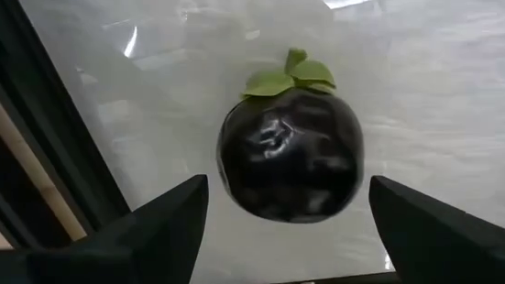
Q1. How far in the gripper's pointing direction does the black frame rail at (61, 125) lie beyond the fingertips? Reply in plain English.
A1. The black frame rail at (61, 125) is 6.0cm ahead.

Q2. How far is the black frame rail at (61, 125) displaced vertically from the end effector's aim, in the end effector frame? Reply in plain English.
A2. Go 0.4cm up.

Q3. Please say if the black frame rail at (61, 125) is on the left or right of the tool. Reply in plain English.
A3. My answer: left.

